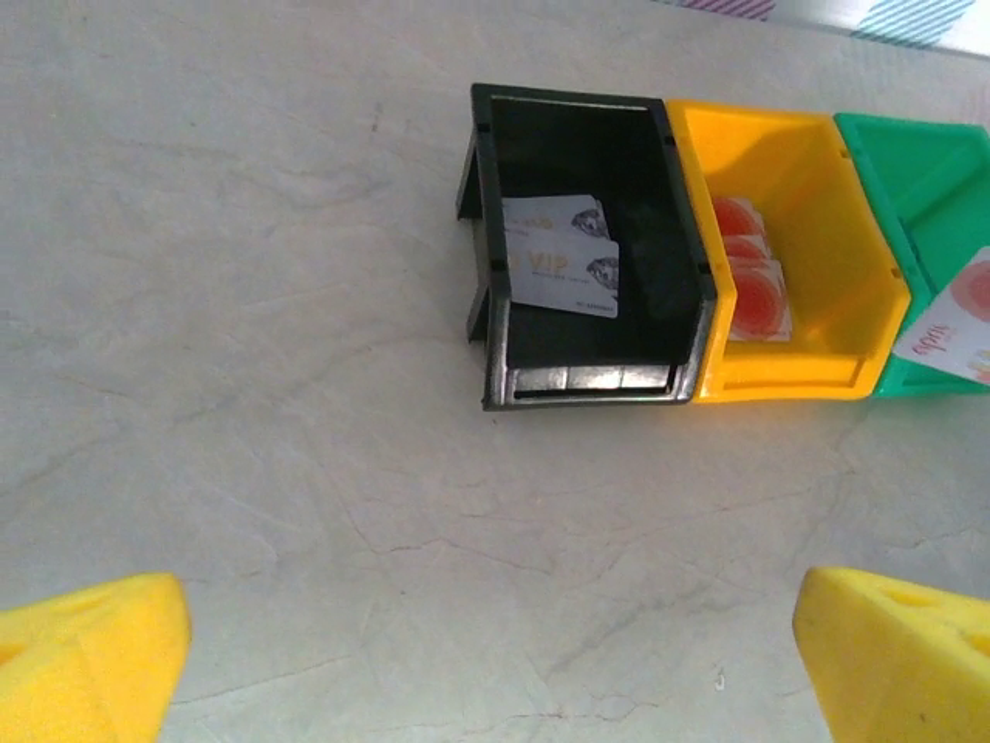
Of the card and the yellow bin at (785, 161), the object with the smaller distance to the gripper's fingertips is the card.
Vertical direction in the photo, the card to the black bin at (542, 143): up.
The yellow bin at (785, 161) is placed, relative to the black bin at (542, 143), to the right in this shot.
